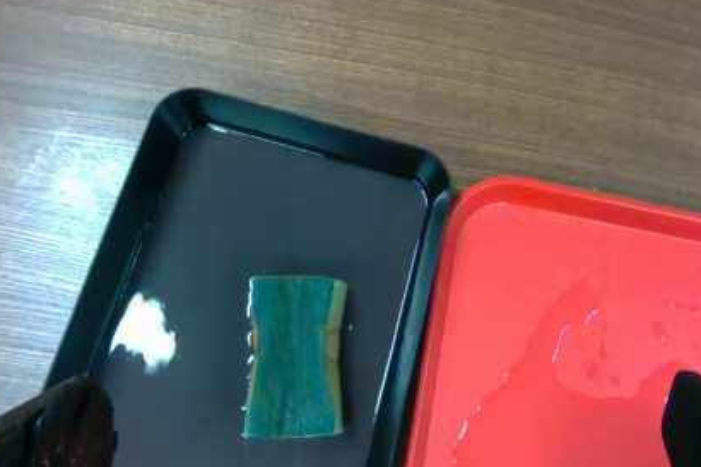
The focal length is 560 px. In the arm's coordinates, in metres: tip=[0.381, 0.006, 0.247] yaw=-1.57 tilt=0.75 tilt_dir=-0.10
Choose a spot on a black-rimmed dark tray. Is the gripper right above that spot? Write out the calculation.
Black-rimmed dark tray: pixel (269, 194)
Going straight down, the gripper lands at: (345, 379)
Gap right in the image ≈ -0.055 m
Gap up in the image ≈ 0.117 m
Image right, in the arm's axes = (cos(yaw), sin(yaw)) = (cos(-1.57), sin(-1.57)) = (0.001, -1.000)
Image up, in the arm's axes = (-sin(yaw), cos(yaw)) = (1.000, 0.001)
Move = gap right × image right + gap up × image up = -0.055 × (0.001, -1.000) + 0.117 × (1.000, 0.001) = (0.117, 0.055) m
Goal = tip + move = (0.381, 0.006) + (0.117, 0.055) = (0.498, 0.061) m
Distance to move = √(0.117² + 0.055²) = 0.129 m
Lined up (within 0.02 m)? 0.129 ≥ 0.02, so no
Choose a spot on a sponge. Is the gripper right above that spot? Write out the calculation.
Sponge: pixel (294, 301)
Going straight down, the gripper lands at: (345, 379)
Gap right in the image ≈ -0.032 m
Gap up in the image ≈ 0.044 m
Image right, in the arm's axes = (cos(yaw), sin(yaw)) = (cos(-1.57), sin(-1.57)) = (0.001, -1.000)
Image up, in the arm's axes = (-sin(yaw), cos(yaw)) = (1.000, 0.001)
Move = gap right × image right + gap up × image up = -0.032 × (0.001, -1.000) + 0.044 × (1.000, 0.001) = (0.044, 0.032) m
Goal = tip + move = (0.381, 0.006) + (0.044, 0.032) = (0.425, 0.038) m
Distance to move = √(0.044² + 0.032²) = 0.054 m
Lined up (within 0.02 m)? 0.054 ≥ 0.02, so no
